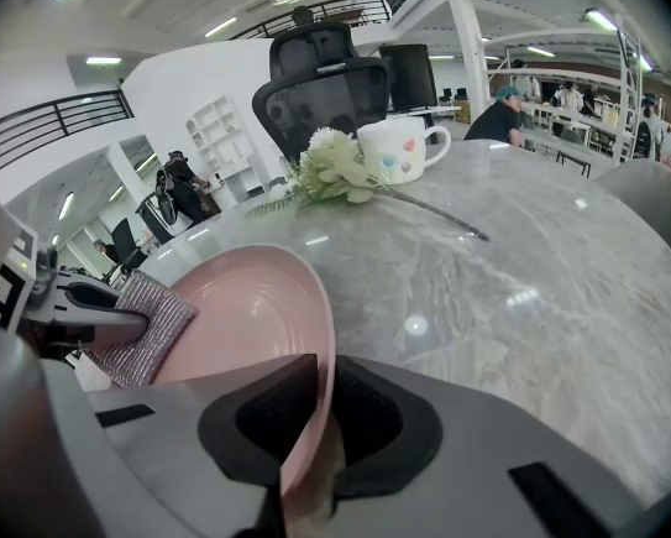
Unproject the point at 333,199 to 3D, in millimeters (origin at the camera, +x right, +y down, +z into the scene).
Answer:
(-3, -113, 292)

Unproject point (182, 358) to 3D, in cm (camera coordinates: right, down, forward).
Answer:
(-15.2, 9.1, 14.4)

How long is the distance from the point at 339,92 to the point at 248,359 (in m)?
0.755

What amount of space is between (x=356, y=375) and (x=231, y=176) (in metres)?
3.817

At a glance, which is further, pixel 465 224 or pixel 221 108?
pixel 221 108

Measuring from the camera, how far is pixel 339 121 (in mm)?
574

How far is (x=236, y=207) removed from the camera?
46.8cm

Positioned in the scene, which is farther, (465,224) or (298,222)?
(298,222)

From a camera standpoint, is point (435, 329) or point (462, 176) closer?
point (435, 329)

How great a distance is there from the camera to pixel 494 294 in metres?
0.113

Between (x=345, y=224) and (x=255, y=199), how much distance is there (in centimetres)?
34.1

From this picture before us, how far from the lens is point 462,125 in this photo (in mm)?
2279

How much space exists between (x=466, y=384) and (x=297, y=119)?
0.739 m

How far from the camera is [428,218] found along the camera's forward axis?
19.2cm

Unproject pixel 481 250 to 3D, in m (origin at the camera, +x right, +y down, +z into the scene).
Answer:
(0.129, -0.016, 0.142)

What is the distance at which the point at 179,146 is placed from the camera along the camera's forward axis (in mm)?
2396

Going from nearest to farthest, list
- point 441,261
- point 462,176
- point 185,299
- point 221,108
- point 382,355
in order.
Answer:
point 382,355
point 441,261
point 185,299
point 462,176
point 221,108

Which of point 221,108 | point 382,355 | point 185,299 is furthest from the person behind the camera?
point 221,108

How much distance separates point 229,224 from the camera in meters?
0.380

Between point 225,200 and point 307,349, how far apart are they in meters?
3.745

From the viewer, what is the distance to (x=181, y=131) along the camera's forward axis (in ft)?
7.355

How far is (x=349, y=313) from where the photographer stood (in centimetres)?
14.3

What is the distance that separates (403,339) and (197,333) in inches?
7.53
